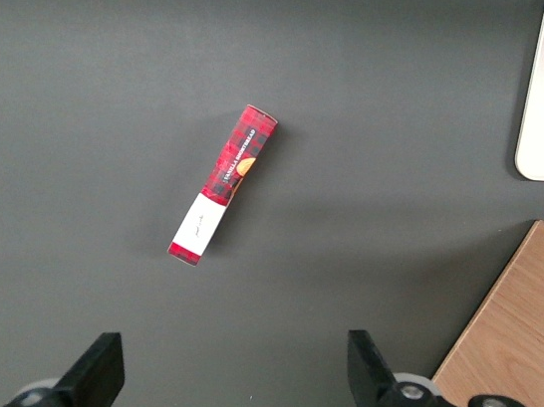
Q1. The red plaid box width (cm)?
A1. Roughly 3.6 cm.

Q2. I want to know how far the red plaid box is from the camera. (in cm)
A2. Roughly 46.3 cm.

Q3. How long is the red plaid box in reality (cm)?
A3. Roughly 21.6 cm.

